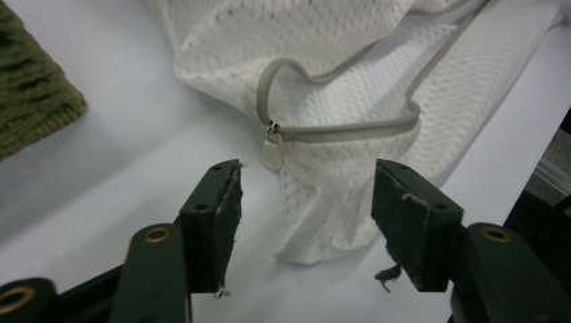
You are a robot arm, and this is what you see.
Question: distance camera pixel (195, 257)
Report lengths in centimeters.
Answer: About 7.2 cm

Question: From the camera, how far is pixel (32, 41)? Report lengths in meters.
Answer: About 0.118 m

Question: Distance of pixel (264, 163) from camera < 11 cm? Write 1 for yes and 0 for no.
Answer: 0

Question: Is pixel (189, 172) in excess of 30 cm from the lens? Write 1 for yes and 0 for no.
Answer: 0

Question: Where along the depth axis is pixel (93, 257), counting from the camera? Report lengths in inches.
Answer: About 4.9 in

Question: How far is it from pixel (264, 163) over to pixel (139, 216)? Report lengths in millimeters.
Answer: About 66 mm

